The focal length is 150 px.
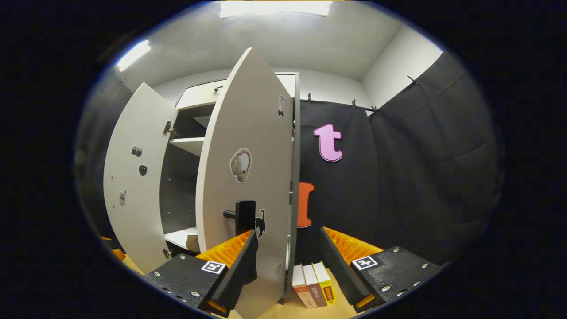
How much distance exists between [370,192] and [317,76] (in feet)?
5.98

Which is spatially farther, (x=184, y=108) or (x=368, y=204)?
(x=368, y=204)

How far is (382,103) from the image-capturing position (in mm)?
1248

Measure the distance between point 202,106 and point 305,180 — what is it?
0.69 metres

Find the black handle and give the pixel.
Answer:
(242,215)

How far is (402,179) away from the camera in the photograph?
59.3 cm

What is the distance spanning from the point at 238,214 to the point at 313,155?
76.6cm

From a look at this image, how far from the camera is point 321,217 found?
2.467 ft

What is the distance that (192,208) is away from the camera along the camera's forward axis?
60.7cm

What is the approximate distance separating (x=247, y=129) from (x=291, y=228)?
27.7 centimetres

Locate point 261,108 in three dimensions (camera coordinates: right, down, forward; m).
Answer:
(-0.042, -0.113, 0.241)

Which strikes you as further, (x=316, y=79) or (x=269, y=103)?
(x=316, y=79)

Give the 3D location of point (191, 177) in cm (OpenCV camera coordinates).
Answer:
(-47.4, 8.6, 60.7)

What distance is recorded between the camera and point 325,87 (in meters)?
1.55

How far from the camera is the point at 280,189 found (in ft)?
0.97

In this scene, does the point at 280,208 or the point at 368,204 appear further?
the point at 368,204

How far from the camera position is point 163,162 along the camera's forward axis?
40.3cm

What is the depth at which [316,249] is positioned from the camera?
691 mm
